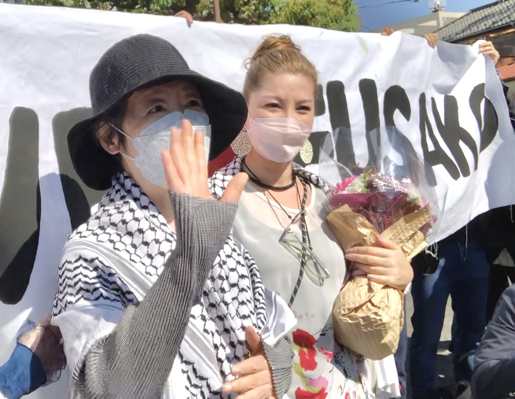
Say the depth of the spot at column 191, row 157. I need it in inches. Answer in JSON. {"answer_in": 48.1}
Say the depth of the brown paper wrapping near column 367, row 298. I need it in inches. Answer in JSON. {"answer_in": 62.0}
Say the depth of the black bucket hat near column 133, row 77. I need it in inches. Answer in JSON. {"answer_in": 52.6}
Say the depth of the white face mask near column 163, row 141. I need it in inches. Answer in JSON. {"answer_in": 53.6}
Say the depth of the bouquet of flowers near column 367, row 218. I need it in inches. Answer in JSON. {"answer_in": 65.2}
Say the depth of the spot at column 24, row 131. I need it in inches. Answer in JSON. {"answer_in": 67.7}
